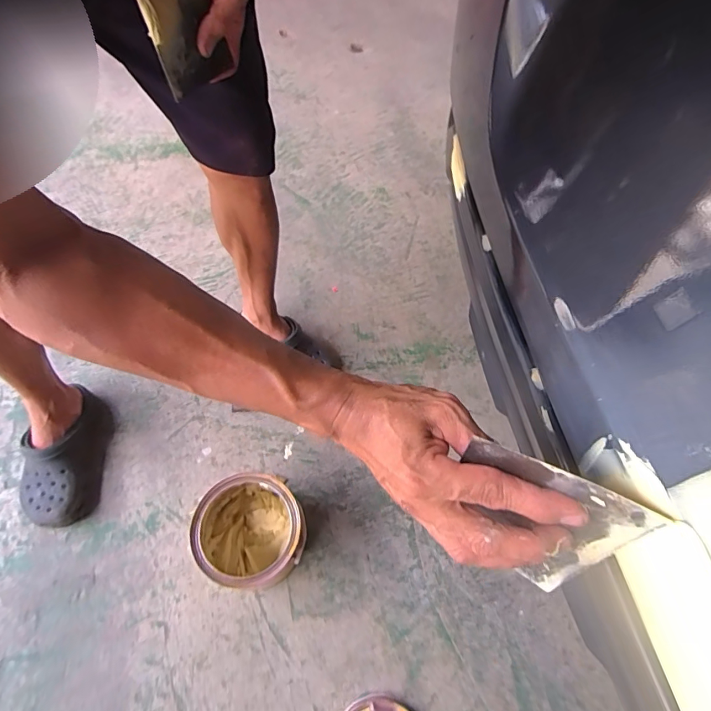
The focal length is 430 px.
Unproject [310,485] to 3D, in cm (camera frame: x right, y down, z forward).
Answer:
(-8.6, 25.1, 82.1)

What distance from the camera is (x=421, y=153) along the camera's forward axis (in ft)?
4.37

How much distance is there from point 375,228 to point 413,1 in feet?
4.83

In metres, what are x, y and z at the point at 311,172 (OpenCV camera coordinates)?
(-0.130, -0.538, 1.255)

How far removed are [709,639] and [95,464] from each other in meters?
0.89

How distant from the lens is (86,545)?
74.8 centimetres

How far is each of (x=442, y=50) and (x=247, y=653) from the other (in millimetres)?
2052

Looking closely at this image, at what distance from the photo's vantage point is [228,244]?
0.70m

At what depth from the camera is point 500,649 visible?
710 millimetres

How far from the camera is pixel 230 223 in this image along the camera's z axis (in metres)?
0.66

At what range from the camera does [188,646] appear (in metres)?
0.68

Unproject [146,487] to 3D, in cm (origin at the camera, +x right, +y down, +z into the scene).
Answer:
(-39.4, 24.8, 79.7)

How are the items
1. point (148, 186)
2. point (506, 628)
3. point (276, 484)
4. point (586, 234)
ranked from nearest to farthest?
point (586, 234) < point (276, 484) < point (506, 628) < point (148, 186)

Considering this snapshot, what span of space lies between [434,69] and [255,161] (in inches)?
55.29

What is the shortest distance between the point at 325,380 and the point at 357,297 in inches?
29.65

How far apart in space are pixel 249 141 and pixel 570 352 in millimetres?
471

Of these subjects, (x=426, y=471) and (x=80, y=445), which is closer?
(x=426, y=471)

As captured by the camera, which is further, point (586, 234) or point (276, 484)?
point (276, 484)

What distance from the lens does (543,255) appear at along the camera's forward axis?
292mm

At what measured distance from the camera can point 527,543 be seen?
0.822 feet

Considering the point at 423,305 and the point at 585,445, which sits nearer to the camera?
the point at 585,445

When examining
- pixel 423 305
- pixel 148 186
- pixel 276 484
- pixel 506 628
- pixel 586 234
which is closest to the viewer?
pixel 586 234

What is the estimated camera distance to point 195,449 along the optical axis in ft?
2.75
